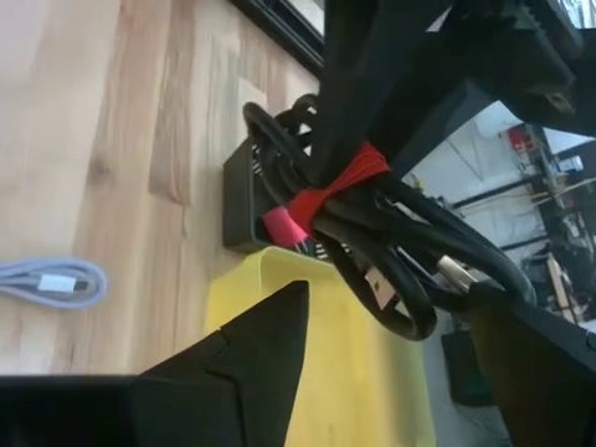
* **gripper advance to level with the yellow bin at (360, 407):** 0.25 m.
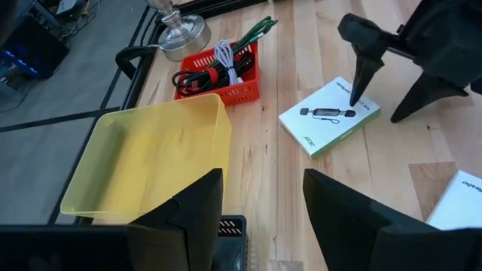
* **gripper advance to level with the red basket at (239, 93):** 0.31 m.
